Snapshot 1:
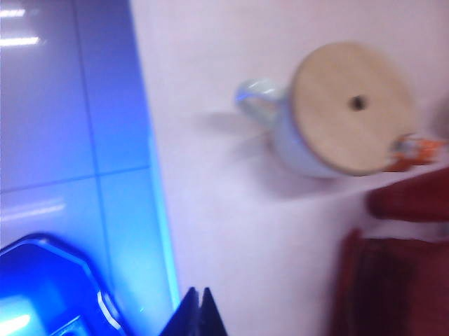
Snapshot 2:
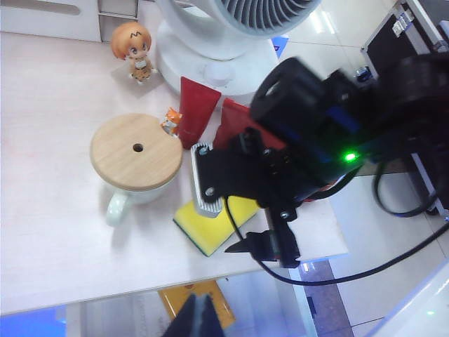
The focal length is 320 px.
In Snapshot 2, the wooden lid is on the left.
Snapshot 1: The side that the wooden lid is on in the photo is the right.
